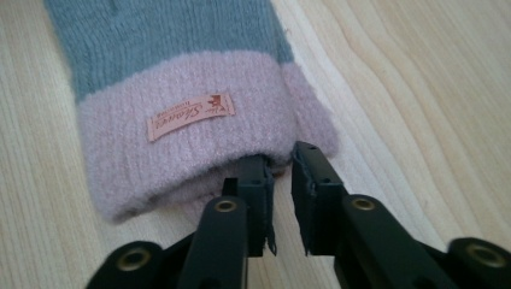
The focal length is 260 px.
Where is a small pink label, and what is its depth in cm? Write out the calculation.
Location: (192, 117)
Edge pixels: (148, 127), (231, 100)
Apparent size = sqrt((231 - 148)^2 + (127 - 100)^2) = 87 px
Real size: about 3.2 cm
Distance from the camera = focal length * real size / apparent size = 260 * 3.2 / 87 = 9.6 cm
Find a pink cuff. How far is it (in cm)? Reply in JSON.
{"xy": [199, 139], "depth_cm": 9.1}
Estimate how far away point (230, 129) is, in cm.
9.2
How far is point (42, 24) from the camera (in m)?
0.136
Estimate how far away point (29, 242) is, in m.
0.112
